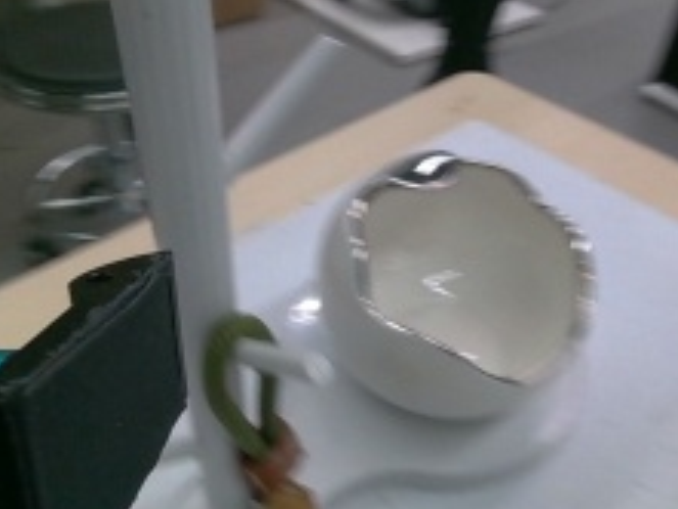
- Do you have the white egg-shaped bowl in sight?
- yes
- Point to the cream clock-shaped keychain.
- can't see any cream clock-shaped keychain
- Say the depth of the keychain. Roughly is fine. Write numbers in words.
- twenty-five centimetres
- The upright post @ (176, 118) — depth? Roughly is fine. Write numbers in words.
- fifteen centimetres
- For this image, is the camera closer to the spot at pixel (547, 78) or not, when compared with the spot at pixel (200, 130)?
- no
